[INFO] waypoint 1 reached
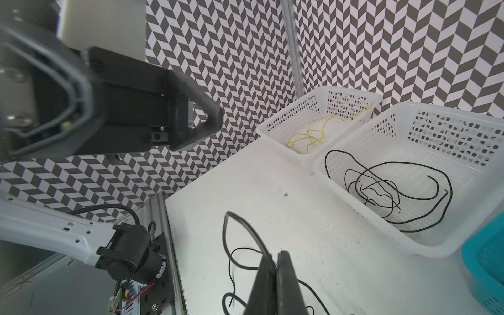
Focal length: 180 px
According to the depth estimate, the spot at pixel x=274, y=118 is 65 centimeters from the camera.
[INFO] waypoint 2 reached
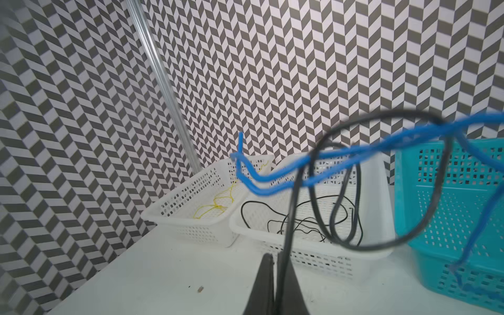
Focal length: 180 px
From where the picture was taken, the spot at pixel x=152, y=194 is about 64 centimeters away.
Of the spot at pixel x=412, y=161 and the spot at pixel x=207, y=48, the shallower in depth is the spot at pixel x=412, y=161.
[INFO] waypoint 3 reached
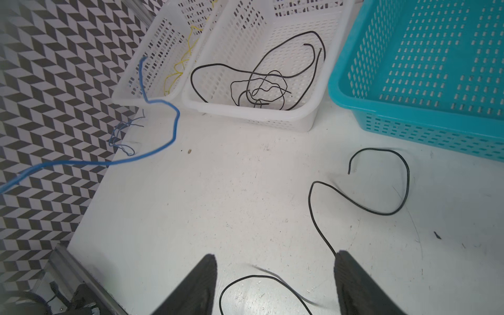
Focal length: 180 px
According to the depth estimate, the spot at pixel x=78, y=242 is 49 centimeters from the camera.
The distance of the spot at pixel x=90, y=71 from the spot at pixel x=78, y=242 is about 47 centimeters.
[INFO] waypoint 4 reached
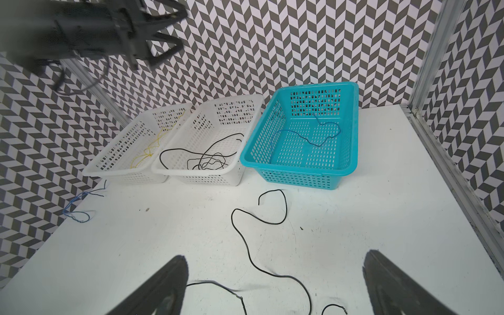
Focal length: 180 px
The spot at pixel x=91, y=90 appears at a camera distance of 72 centimeters.
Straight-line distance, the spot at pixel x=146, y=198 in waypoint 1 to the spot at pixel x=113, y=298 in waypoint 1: 32 centimeters.
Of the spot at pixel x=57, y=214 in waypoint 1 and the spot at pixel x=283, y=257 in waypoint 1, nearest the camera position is the spot at pixel x=283, y=257 in waypoint 1.
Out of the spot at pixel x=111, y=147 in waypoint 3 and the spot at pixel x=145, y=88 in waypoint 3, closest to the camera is the spot at pixel x=145, y=88 in waypoint 3.
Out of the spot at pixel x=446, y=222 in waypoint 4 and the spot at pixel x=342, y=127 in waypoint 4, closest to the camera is the spot at pixel x=446, y=222 in waypoint 4.
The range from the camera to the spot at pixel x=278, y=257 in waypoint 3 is 27 centimeters.
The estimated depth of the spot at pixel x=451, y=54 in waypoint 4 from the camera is 43 centimeters.
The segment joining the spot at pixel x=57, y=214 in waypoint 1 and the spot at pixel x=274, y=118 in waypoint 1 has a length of 58 centimeters.
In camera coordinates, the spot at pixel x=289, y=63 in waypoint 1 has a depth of 77 centimeters.
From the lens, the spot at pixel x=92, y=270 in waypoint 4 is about 48 centimeters away.
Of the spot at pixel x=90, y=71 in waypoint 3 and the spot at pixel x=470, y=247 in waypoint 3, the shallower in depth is the spot at pixel x=470, y=247 in waypoint 3.
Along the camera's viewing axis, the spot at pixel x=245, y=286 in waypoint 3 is 28 centimeters out.
